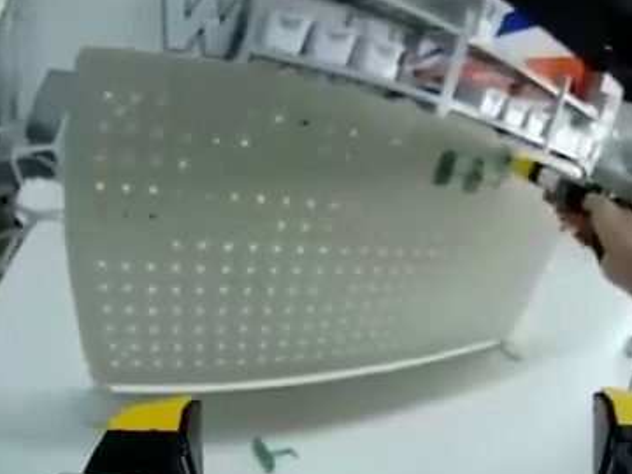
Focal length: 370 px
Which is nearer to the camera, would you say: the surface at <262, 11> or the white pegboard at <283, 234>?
the white pegboard at <283, 234>
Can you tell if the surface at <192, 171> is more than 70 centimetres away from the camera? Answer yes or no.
no
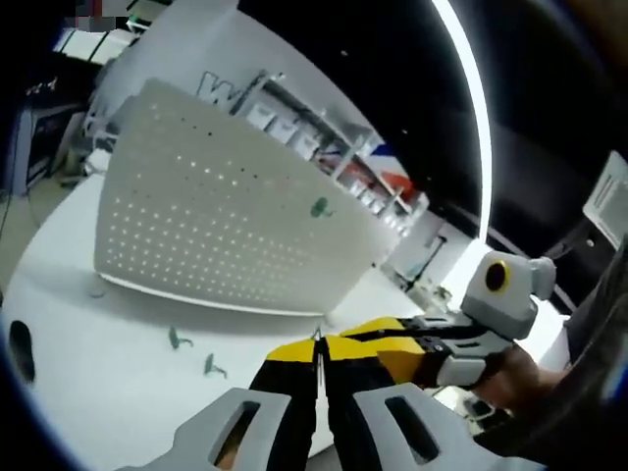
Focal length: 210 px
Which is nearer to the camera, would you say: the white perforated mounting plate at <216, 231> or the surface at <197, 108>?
the surface at <197, 108>
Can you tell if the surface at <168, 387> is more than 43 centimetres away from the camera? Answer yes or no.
no
